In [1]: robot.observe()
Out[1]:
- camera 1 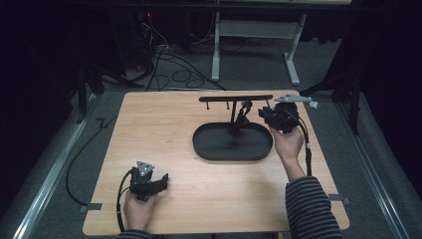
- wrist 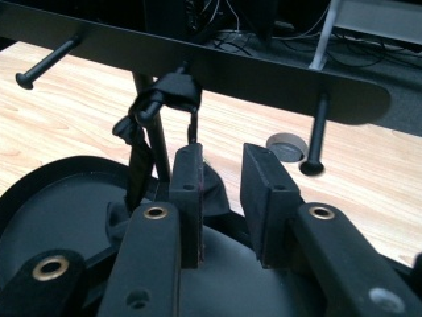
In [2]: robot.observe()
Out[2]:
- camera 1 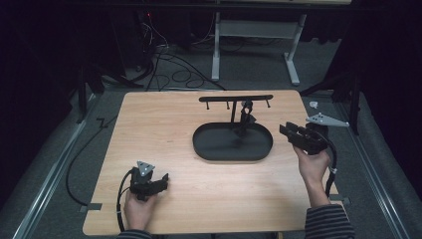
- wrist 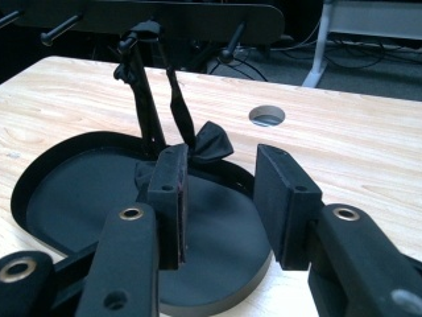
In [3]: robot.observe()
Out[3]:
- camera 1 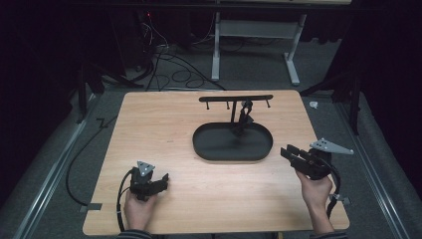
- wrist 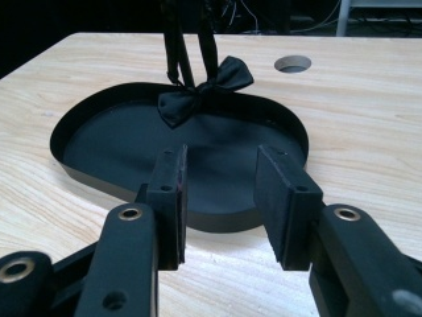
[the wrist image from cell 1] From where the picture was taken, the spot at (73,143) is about 36.0 cm away.
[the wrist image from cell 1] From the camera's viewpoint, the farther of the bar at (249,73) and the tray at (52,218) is the tray.
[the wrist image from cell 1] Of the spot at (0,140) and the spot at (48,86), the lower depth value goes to the spot at (0,140).
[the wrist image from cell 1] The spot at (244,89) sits 13.8 cm from the camera.
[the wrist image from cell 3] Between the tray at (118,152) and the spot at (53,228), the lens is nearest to the spot at (53,228).
